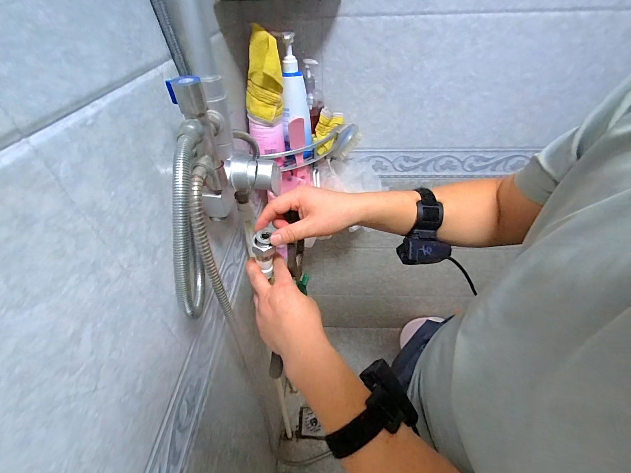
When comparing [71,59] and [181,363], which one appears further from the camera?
[181,363]

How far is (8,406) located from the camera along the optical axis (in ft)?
0.528

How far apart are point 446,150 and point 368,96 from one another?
269mm

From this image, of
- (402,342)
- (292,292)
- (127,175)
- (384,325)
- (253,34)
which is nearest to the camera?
(127,175)

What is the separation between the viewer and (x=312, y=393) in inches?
10.88

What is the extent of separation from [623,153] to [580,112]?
0.666m

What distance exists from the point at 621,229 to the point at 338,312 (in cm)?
119.8

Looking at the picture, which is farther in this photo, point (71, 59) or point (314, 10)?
point (314, 10)

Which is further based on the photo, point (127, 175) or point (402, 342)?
point (402, 342)

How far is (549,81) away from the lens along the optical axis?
24.88 inches

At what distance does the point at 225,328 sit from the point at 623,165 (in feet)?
1.708

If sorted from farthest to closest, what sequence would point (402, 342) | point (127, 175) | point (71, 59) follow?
point (402, 342)
point (127, 175)
point (71, 59)

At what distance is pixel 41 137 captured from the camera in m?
0.179

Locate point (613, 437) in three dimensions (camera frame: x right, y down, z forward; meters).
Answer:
(0.157, 0.106, 0.149)

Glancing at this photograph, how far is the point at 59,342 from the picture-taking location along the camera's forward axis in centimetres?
19.1

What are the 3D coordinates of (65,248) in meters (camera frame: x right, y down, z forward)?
(-0.173, 0.008, 0.195)

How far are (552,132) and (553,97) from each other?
9.9 centimetres

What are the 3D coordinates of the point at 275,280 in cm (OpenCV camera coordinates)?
(-5.2, 5.7, 37.1)

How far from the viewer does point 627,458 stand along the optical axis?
5.51 inches

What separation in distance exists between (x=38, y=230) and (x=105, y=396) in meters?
0.149

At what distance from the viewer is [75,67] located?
202 millimetres

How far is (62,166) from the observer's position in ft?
0.632

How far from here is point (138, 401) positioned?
0.274 m
